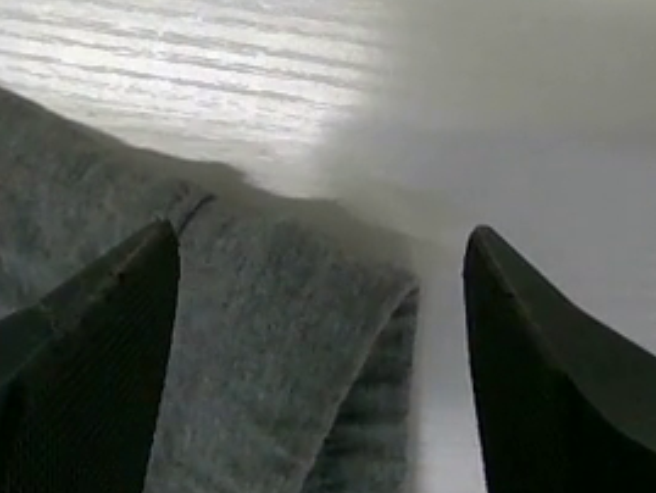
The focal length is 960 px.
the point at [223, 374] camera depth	197mm
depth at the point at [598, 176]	203mm
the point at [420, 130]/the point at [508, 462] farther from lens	the point at [420, 130]
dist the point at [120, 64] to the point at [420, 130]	70mm
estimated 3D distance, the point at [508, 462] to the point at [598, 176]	108mm
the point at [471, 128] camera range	206mm
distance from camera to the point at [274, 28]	209mm
